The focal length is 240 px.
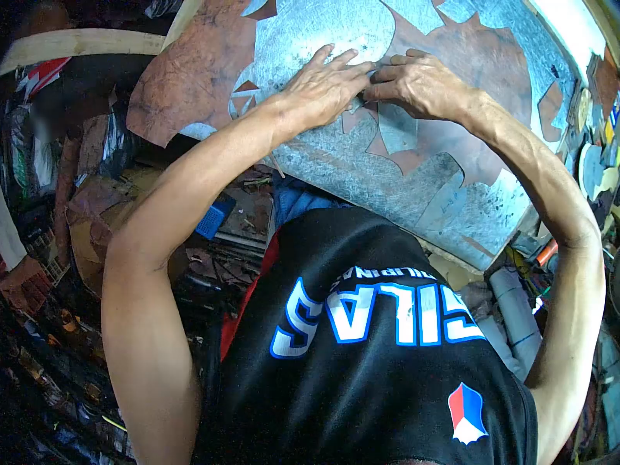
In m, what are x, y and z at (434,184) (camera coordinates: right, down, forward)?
(0.230, -0.091, 0.392)

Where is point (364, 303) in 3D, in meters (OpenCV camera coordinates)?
(0.049, 0.065, 0.208)

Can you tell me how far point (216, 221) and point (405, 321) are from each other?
1.301 m

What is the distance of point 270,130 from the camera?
0.228 m

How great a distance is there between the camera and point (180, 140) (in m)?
0.350

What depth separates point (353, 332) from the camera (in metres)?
0.183

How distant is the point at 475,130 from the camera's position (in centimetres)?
20.4

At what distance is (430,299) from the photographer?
0.698ft

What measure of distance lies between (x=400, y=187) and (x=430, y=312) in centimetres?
25.6

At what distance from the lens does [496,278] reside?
1.513 meters

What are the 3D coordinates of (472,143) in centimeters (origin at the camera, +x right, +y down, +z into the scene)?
(29.4, -16.3, 33.8)

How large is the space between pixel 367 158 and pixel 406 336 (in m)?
0.285

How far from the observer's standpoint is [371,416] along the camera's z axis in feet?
0.566

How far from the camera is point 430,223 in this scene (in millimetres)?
431

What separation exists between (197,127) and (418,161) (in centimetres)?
38.4

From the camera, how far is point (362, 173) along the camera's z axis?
1.279 feet
